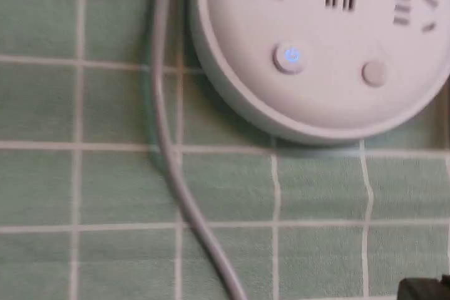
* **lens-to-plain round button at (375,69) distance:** 27.1 centimetres.
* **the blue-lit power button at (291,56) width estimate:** 1.7 centimetres.
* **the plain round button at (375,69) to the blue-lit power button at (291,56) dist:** 4.2 centimetres.
